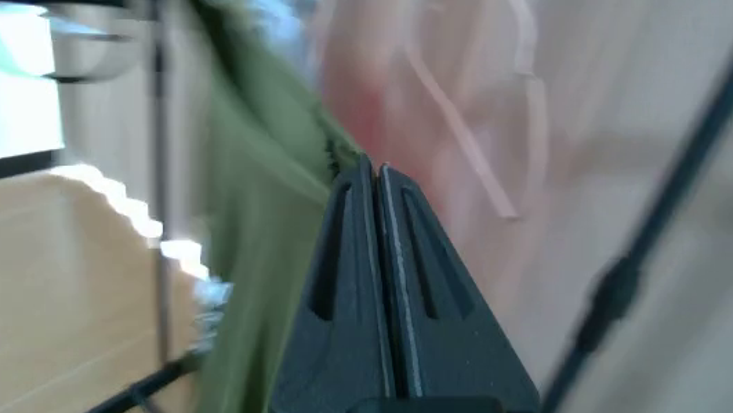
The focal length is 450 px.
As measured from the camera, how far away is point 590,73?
0.574 m

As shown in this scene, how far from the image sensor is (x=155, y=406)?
0.989 meters

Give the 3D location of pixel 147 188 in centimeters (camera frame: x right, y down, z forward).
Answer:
(-65.6, -5.2, 129.5)

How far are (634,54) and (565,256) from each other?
0.290 metres

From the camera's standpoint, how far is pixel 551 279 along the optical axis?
0.698 metres

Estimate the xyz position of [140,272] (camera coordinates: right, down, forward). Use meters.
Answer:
(-0.692, 0.206, 1.324)

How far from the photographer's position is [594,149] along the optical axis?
601 millimetres

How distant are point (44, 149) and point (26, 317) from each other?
31.37 inches

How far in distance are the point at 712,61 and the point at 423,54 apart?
35.6cm

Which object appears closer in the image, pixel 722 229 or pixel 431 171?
pixel 722 229

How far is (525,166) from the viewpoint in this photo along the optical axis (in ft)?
2.184

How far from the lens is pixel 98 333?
44.12 inches

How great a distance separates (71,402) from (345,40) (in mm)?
975

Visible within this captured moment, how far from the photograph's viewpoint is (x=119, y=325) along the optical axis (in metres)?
1.161

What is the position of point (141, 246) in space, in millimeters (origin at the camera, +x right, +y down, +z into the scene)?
(-738, 134, 1421)

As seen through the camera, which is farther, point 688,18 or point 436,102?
point 436,102

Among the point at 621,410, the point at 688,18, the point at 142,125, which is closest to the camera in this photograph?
the point at 688,18

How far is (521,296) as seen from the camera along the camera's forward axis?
0.739m

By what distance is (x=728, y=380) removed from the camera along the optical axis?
1.951 feet

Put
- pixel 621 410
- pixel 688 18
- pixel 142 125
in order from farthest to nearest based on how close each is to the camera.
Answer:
pixel 142 125, pixel 621 410, pixel 688 18

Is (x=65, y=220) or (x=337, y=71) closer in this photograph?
(x=337, y=71)

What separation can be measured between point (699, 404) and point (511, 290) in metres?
0.279

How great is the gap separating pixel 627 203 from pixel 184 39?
3.114ft
